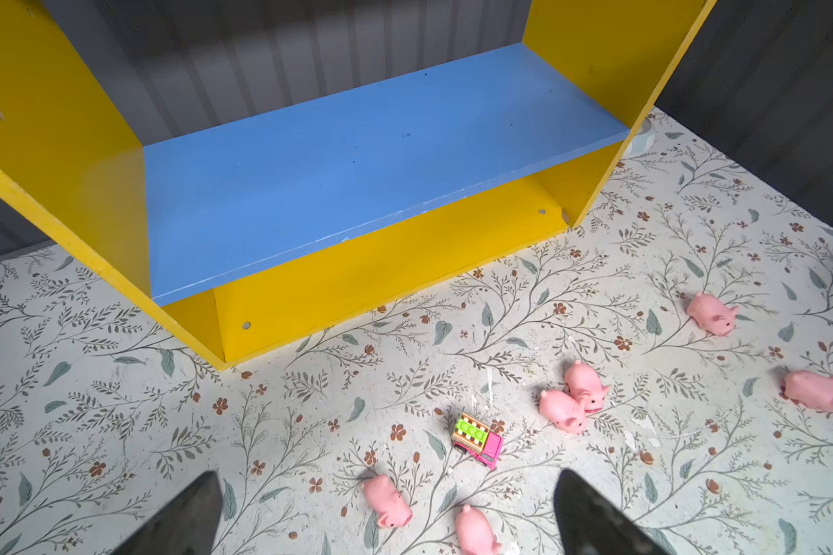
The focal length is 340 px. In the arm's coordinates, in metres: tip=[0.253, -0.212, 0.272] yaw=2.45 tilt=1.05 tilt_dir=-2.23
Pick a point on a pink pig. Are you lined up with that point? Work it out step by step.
Pink pig: pixel (387, 503)
Where the gripper would land if it went straight down: (396, 520)
Offset right in the image ≈ -0.009 m
Offset up in the image ≈ 0.012 m
Image right, in the arm's axes = (cos(yaw), sin(yaw)) = (cos(2.45), sin(2.45)) = (-0.770, 0.638)
Image up, in the arm's axes = (-sin(yaw), cos(yaw)) = (-0.638, -0.770)
Move = offset right × image right + offset up × image up = -0.009 × (-0.770, 0.638) + 0.012 × (-0.638, -0.770) = (-0.001, -0.015) m
New position = tip + move = (0.253, -0.212) + (-0.001, -0.015) = (0.252, -0.227) m
Length of the move = √((-0.001)² + (-0.015)²) = 0.015 m
Lined up (within 0.02 m)? 0.015 < 0.02, so yes
